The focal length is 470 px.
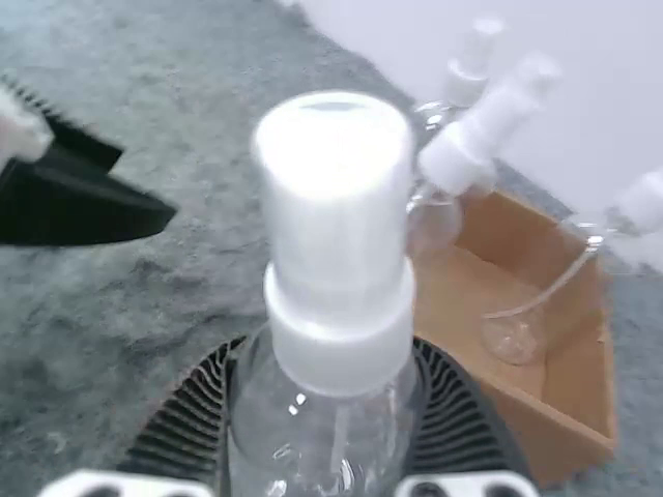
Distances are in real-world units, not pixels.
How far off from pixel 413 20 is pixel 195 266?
1.092 feet

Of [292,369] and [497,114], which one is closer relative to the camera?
[292,369]

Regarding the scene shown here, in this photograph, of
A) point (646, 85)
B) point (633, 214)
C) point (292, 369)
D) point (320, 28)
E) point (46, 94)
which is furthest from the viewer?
point (320, 28)

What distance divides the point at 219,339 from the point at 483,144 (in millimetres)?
143

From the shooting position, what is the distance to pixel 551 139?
0.422 meters

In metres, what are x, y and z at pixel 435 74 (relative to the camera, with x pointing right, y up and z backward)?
(0.091, 0.170, -0.454)

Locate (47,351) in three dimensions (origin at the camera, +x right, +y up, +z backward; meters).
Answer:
(-0.119, -0.041, -0.189)

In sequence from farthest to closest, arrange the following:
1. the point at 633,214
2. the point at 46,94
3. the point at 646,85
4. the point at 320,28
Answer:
the point at 320,28, the point at 646,85, the point at 46,94, the point at 633,214

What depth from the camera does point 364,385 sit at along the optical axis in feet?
0.295

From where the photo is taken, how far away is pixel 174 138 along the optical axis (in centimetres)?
29.4

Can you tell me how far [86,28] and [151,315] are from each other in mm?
248

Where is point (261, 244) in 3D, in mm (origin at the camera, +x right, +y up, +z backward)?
(-45, 3, -263)

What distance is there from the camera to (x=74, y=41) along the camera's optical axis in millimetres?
323

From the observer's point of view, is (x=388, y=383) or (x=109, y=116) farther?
(x=109, y=116)

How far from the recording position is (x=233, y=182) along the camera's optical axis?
0.941 ft

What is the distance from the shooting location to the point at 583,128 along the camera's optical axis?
1.324 ft

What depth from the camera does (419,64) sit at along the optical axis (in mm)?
459

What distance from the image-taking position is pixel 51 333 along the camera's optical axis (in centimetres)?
19.4

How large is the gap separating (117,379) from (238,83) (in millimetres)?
248

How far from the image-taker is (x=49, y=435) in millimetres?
170

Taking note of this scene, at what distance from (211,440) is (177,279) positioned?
155 millimetres

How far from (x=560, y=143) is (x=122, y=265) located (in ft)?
1.222

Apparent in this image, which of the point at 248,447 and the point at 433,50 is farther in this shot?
the point at 433,50
